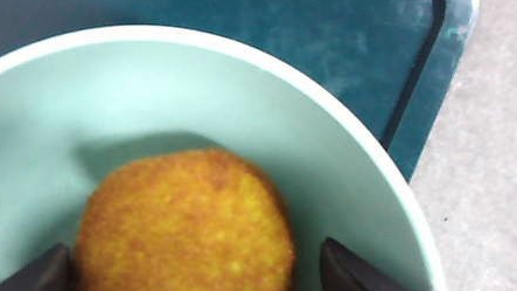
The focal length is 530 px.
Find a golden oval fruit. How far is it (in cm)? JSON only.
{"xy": [182, 275], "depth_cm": 11.7}
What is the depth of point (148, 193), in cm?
12.6
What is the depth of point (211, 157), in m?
0.135
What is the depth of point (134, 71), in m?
0.123
